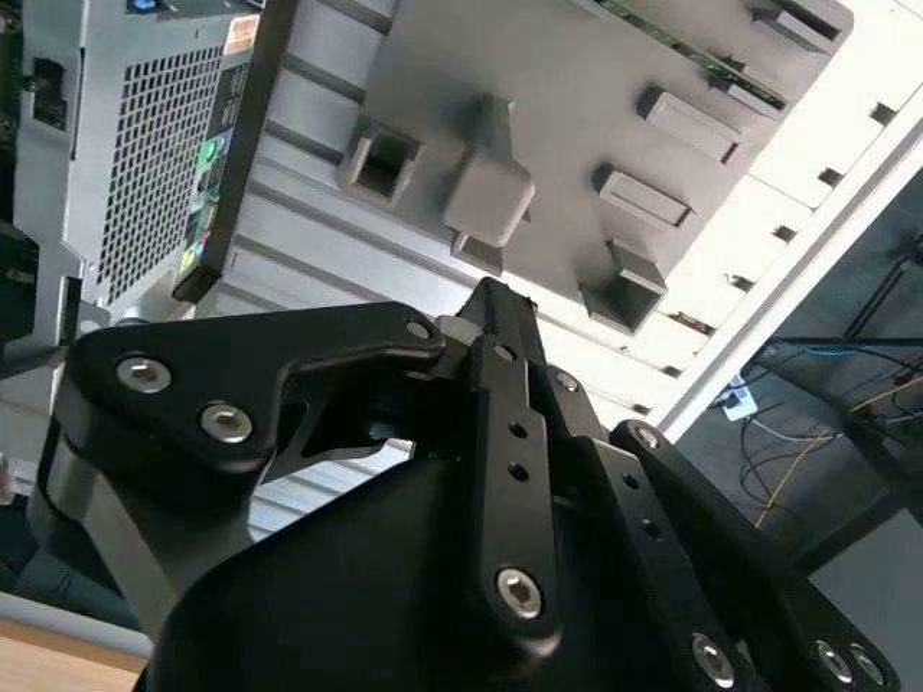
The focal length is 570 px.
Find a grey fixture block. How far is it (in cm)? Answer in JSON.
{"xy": [690, 126], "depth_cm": 31.3}
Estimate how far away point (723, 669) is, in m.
0.065
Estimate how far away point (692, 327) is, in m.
0.401
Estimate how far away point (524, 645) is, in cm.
6.0
